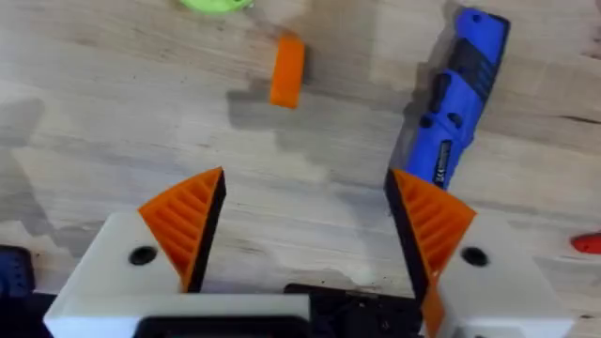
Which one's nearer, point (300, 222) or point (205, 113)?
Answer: Point (205, 113)
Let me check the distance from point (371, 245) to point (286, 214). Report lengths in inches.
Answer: 4.4 in
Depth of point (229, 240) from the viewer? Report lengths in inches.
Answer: 15.7 in
